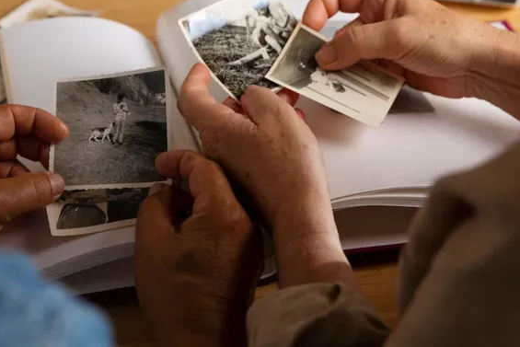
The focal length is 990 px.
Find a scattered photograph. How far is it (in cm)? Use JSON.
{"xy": [335, 86], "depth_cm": 66.3}
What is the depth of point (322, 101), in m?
0.653
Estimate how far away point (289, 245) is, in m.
0.567
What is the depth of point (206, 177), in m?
0.587
